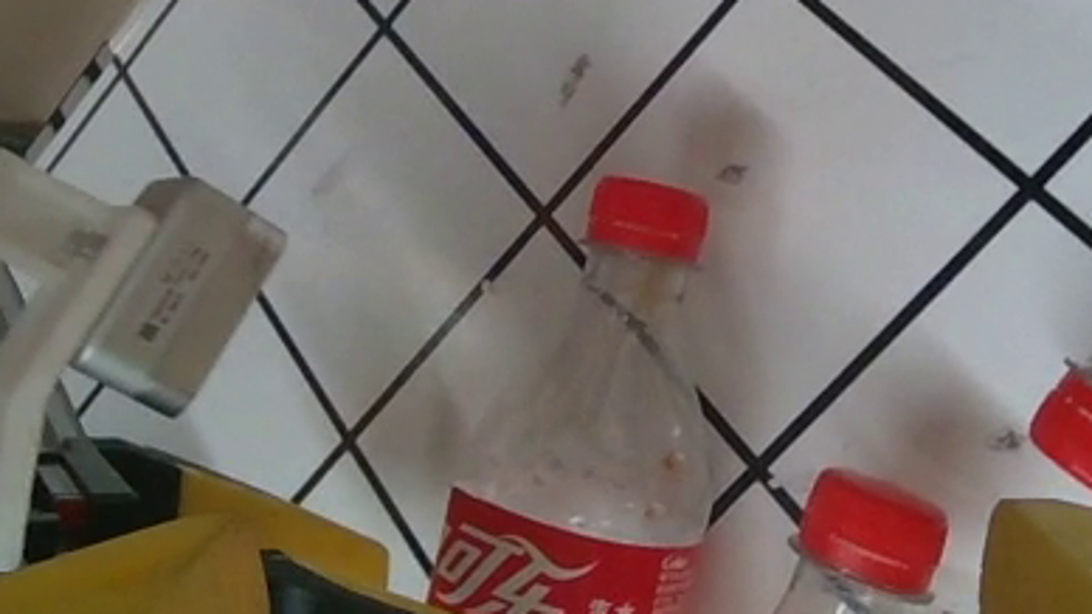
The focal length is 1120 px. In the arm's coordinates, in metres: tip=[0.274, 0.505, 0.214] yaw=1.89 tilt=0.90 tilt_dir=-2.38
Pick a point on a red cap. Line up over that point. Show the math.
Red cap: at (871, 530)
Where the gripper would land: (1024, 529)
Error right in the picture: about -0.024 m
Error up in the picture: about 0.001 m
Picture right, in the arm's axes = (cos(yaw), sin(yaw)) = (cos(1.89), sin(1.89)) = (-0.314, 0.949)
Picture up, in the arm's axes = (-sin(yaw), cos(yaw)) = (-0.949, -0.314)
Move = error right * picture right + error up * picture up = -0.024 * (-0.314, 0.949) + 0.001 * (-0.949, -0.314) = (0.007, -0.023) m
New position = tip + move = (0.274, 0.505) + (0.007, -0.023) = (0.281, 0.482) m
Distance to move = sqrt(0.007^2 + (-0.023)^2) = 0.024 m
Lined up before moving (within 0.02 m)? 0.024 >= 0.02, so no
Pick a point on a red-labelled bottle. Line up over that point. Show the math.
Red-labelled bottle: at (583, 497)
Where the gripper would land: (1024, 529)
Error right in the picture: about -0.093 m
Error up in the picture: about 0.010 m
Picture right, in the arm's axes = (cos(yaw), sin(yaw)) = (cos(1.89), sin(1.89)) = (-0.314, 0.949)
Picture up, in the arm's axes = (-sin(yaw), cos(yaw)) = (-0.949, -0.314)
Move = error right * picture right + error up * picture up = -0.093 * (-0.314, 0.949) + 0.010 * (-0.949, -0.314) = (0.020, -0.091) m
New position = tip + move = (0.274, 0.505) + (0.020, -0.091) = (0.294, 0.414) m
Distance to move = sqrt(0.020^2 + (-0.091)^2) = 0.093 m
Lined up before moving (within 0.02 m)? 0.093 >= 0.02, so no
